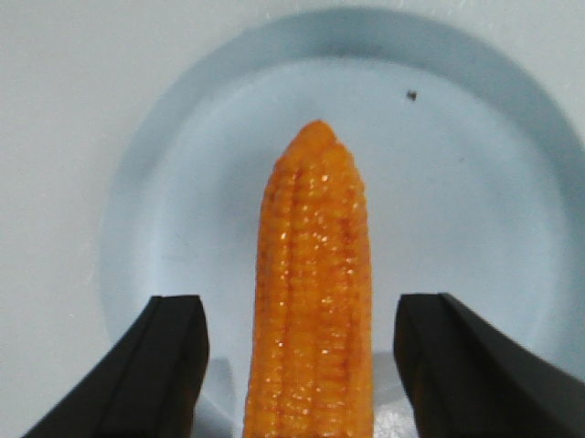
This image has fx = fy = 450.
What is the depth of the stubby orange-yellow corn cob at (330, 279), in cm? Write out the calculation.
Physical span ≈ 3.7 cm
Edges: (257, 279), (370, 279)
Span in the image = 370 − 257 = 113 px
Distance = focal length × physical span / span in the image = 450 × 3.7 / 113 = 14.7 cm
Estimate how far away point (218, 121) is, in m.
0.182
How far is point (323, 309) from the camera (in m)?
0.139
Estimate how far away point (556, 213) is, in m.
0.167
